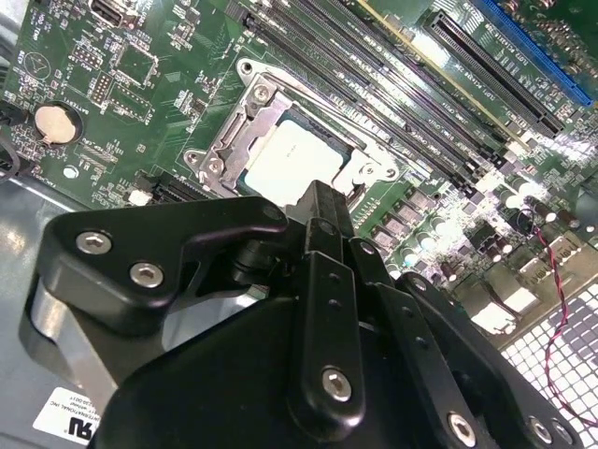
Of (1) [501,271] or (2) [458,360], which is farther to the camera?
(1) [501,271]

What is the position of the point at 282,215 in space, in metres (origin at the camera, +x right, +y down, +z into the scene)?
(-0.005, -0.002, 0.114)

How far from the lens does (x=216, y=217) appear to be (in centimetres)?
9.6

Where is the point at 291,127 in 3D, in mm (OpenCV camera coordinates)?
(-3, -48, 188)

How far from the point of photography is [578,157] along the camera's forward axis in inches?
8.10

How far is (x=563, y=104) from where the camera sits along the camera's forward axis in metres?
0.192

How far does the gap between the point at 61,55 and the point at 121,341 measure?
0.175 metres

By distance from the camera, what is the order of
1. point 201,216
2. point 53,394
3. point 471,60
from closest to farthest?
point 201,216 → point 53,394 → point 471,60

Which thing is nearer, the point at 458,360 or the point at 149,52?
the point at 458,360

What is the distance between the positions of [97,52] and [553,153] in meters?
0.246

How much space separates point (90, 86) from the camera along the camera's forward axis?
0.186 m

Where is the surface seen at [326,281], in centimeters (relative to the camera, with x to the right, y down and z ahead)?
(0.7, 1.4, 8.9)

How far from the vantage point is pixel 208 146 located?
202 mm

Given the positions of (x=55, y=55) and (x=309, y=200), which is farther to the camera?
(x=55, y=55)

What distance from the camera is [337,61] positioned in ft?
0.589

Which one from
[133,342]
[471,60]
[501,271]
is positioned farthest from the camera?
[501,271]

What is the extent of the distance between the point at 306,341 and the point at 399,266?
0.182m

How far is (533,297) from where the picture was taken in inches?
8.53

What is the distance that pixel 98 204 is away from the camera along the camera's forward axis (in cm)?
21.8

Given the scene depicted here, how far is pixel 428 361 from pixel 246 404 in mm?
40

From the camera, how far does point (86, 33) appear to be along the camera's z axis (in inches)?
6.89

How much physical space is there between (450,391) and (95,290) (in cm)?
7.0

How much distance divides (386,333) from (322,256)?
0.082 ft
